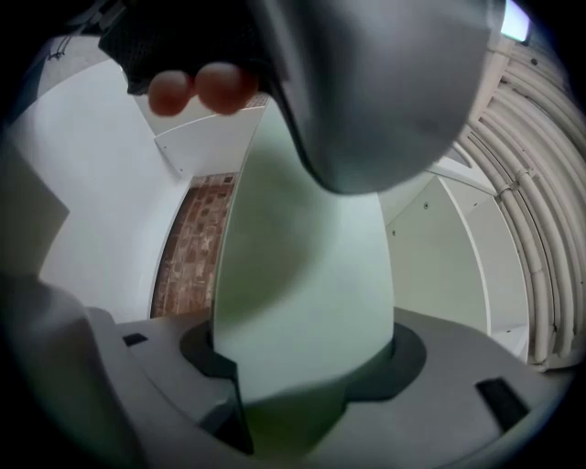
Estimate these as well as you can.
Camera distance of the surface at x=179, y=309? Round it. approximately 37 centimeters
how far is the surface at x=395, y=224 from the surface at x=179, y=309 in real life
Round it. approximately 75 centimeters
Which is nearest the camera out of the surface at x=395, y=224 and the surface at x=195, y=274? the surface at x=395, y=224
